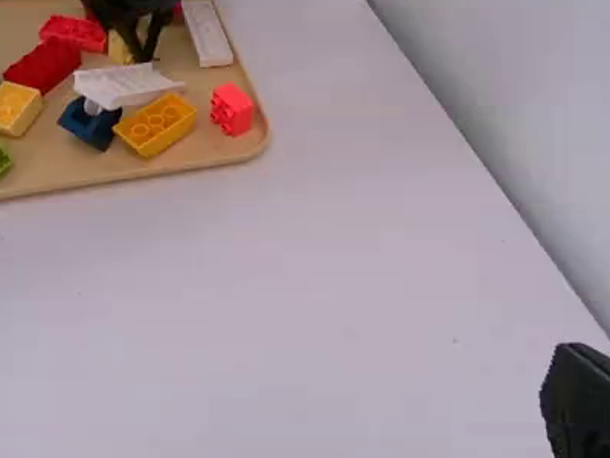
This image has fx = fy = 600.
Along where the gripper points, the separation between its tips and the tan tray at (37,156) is 36 cm.
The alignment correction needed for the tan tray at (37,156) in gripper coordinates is 18 cm left and 13 cm down.
